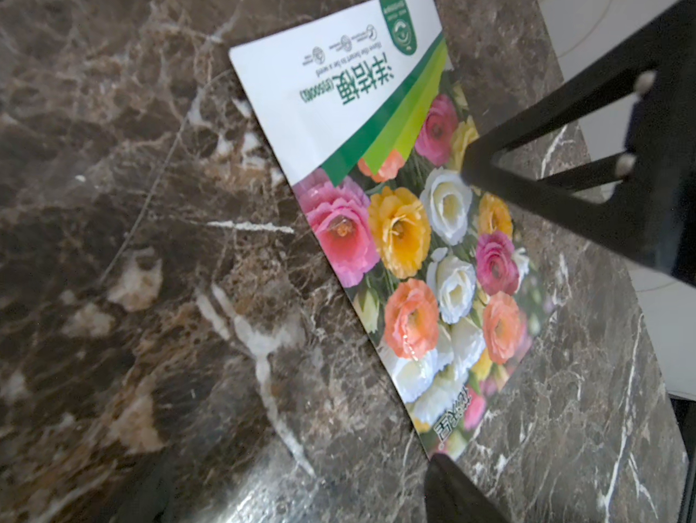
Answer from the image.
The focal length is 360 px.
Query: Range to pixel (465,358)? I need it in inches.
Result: 7.1 in
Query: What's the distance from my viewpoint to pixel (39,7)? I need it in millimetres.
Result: 83 mm
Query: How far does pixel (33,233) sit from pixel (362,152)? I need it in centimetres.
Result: 11.4 cm
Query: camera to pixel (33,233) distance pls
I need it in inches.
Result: 3.1 in
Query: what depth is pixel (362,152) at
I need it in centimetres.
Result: 15.0 cm
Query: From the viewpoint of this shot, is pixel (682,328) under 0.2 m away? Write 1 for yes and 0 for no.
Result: 0
